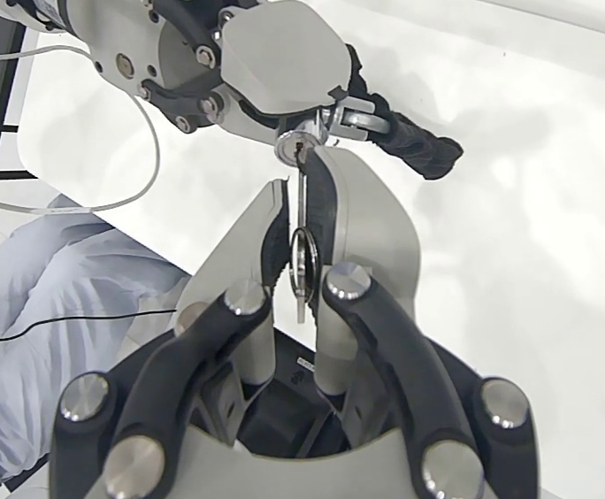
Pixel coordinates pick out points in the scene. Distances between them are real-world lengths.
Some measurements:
Query: Quick check: how far is the point at [377, 397] from the point at [89, 252]? Reply in plain English.
Result: It's about 78.4 cm.
Query: Quick check: how far is the point at [510, 311] from the point at [223, 356]? Reply in plain English.
Result: It's about 36.0 cm.
Query: Quick check: how far is the point at [412, 472] from the point at [78, 237]? Reply in plain English.
Result: It's about 84.8 cm.
